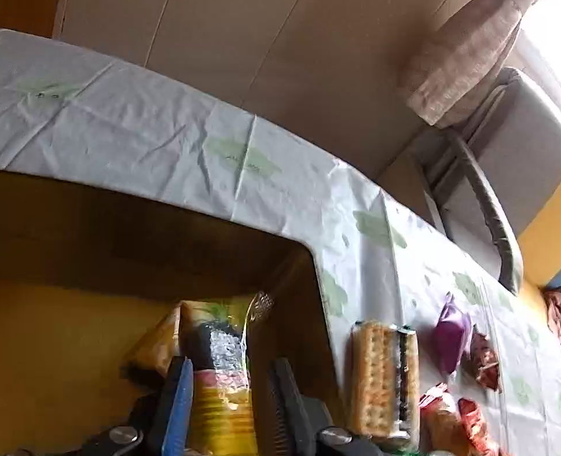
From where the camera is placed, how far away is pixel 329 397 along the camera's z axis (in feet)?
0.49

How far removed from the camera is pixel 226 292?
0.702 ft

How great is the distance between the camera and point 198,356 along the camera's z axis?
0.14 meters

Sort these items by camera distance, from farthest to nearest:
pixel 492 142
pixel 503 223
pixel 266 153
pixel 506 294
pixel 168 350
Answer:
pixel 492 142 > pixel 503 223 > pixel 506 294 > pixel 266 153 > pixel 168 350

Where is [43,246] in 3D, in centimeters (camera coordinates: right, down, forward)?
(-13.4, 0.7, 17.0)

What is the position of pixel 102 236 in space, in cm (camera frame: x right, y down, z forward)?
(-9.7, 0.3, 17.7)

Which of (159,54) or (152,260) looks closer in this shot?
(152,260)

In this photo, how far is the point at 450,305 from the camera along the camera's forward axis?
0.29m

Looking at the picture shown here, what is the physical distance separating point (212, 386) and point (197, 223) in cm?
8.4

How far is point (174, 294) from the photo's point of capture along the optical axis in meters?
0.20

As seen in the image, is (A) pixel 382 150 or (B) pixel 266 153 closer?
(B) pixel 266 153

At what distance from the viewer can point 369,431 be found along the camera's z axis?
0.19 m

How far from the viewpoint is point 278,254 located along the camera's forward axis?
200 millimetres

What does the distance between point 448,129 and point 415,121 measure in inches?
7.26

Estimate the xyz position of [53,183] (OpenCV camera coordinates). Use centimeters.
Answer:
(-10.9, -2.5, 14.8)

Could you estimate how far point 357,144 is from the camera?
4.299 ft

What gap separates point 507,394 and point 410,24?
108.3 cm

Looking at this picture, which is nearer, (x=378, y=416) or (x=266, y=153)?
(x=378, y=416)

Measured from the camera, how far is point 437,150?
3.840ft

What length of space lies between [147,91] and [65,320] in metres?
0.24

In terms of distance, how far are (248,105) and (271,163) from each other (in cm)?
100.8

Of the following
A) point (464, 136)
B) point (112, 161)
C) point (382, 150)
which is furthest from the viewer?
point (382, 150)

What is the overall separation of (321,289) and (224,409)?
80mm
